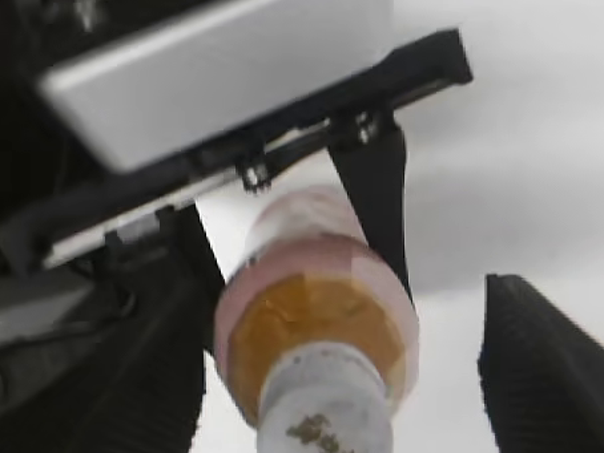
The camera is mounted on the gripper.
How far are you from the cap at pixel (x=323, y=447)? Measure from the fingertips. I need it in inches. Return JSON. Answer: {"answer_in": 1.4}
